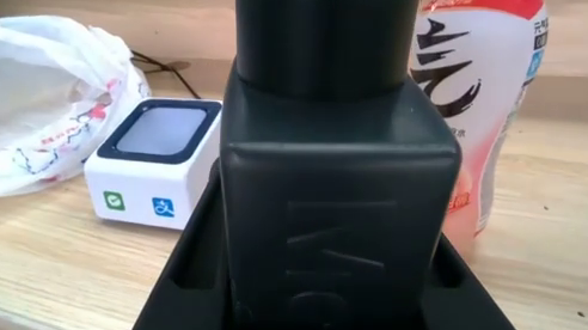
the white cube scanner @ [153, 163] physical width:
10 cm
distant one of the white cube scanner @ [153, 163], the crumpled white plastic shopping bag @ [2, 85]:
the crumpled white plastic shopping bag
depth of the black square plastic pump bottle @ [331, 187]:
6 cm
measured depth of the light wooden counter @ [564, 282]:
26 cm
